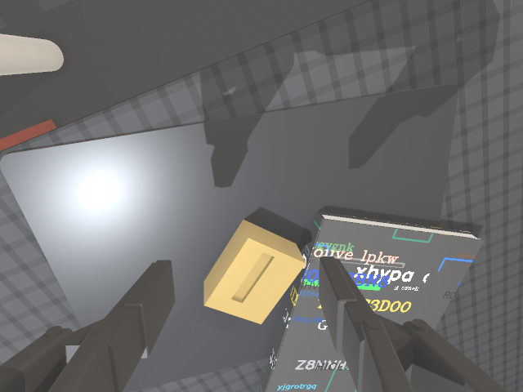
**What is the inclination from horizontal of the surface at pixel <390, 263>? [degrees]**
0 degrees.

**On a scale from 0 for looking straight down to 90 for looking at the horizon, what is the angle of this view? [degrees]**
26 degrees.

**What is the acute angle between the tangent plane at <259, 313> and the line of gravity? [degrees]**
90 degrees.

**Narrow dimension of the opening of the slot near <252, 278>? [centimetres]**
1 centimeter.

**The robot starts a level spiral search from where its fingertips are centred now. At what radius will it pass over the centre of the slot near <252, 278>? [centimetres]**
5 centimeters.

